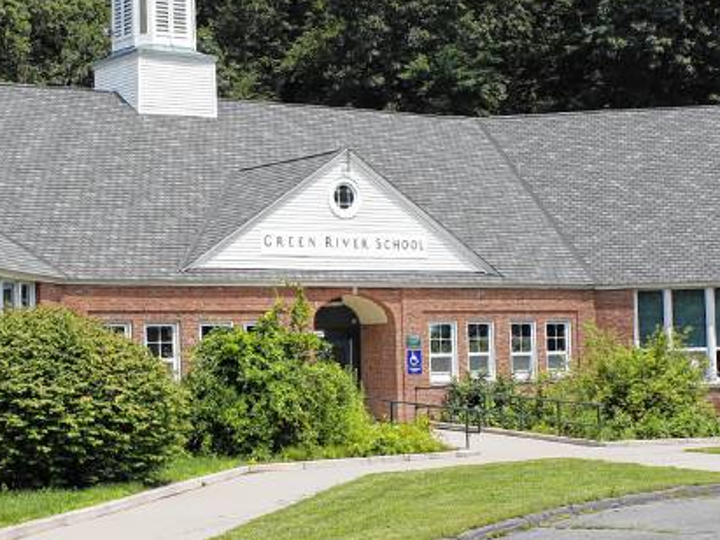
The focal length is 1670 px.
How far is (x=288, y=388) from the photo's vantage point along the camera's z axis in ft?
88.0

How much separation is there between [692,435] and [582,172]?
12620mm

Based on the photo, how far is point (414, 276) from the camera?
36.9m

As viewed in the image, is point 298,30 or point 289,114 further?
point 298,30

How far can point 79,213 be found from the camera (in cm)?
3578

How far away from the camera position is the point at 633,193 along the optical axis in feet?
138

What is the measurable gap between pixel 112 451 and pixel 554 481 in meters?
5.85

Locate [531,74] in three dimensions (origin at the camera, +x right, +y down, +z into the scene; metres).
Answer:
(6.23, -7.08, 60.49)

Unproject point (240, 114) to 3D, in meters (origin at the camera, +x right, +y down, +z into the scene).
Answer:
(-2.99, -3.88, 41.77)

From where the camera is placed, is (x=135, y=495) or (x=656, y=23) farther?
(x=656, y=23)

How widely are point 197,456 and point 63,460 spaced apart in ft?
18.4

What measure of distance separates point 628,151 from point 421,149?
5629 mm

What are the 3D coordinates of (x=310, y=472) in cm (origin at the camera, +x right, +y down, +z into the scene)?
(-74, 305, 2512)

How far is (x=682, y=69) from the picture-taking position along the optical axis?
5652cm

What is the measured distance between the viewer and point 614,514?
750 inches

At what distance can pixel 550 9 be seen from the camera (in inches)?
2334

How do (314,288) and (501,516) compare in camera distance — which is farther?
(314,288)

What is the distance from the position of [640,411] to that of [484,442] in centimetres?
317

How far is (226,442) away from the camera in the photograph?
88.5 ft

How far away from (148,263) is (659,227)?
516 inches

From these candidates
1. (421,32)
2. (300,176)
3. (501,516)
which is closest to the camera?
(501,516)

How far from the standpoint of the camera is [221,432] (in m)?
27.0

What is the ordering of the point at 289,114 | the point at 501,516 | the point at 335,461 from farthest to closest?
the point at 289,114 > the point at 335,461 > the point at 501,516
